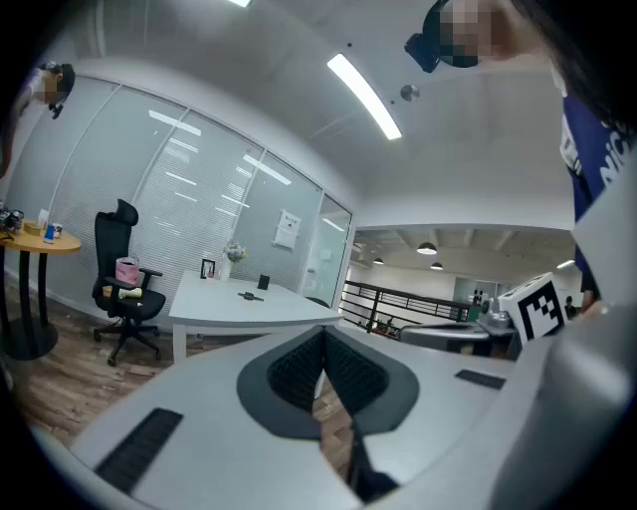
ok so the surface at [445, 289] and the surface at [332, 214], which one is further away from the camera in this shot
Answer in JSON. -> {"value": "surface at [445, 289]"}
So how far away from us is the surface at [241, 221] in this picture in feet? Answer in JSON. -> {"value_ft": 5.1}
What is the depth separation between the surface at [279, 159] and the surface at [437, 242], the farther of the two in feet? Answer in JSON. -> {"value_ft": 10.4}
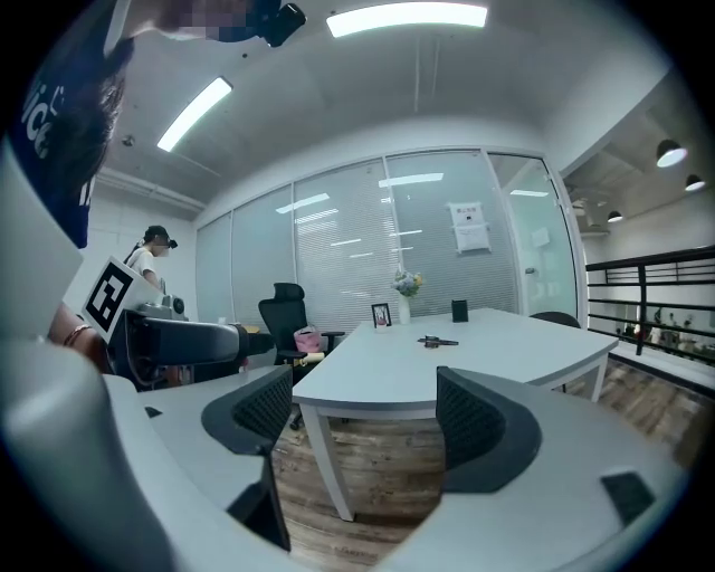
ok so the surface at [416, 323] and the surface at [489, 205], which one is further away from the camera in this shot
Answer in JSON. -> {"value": "surface at [489, 205]"}
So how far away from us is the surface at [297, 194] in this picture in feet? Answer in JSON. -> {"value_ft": 5.7}
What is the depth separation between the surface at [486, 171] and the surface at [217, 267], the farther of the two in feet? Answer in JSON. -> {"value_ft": 2.5}
